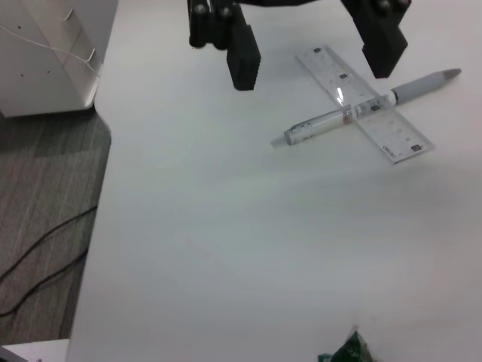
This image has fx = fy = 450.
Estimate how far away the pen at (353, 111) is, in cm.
33.3
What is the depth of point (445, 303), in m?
0.241
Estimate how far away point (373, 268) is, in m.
0.261
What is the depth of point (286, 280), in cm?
26.5
